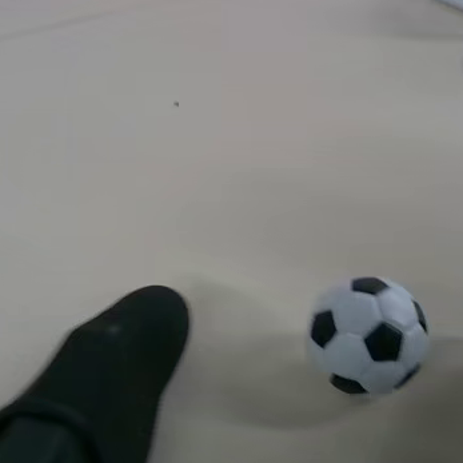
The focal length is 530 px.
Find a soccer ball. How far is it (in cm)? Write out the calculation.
Position in the image: (370, 335)
Opposite edges: (310, 336), (427, 336)
Span in pixels = 427 − 310 = 117 px
Actual span ≈ 2.0 cm
Depth = focal length × actual span / span in pixels = 530 × 2.0 / 117 = 9.1 cm
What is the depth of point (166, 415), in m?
0.09
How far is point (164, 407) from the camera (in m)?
0.10
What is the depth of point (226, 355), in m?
0.10
